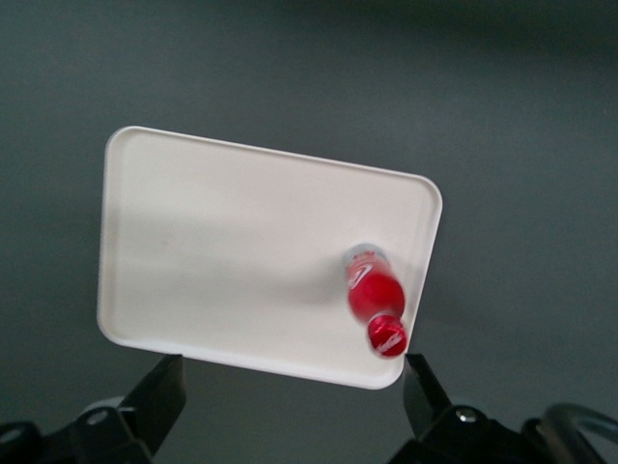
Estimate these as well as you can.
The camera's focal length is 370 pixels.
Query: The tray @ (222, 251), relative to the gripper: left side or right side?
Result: The answer is left.
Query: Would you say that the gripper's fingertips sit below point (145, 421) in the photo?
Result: No.
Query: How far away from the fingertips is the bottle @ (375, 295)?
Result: approx 7 in
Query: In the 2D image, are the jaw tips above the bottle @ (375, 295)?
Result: No.
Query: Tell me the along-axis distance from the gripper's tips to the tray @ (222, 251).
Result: 11 in more.
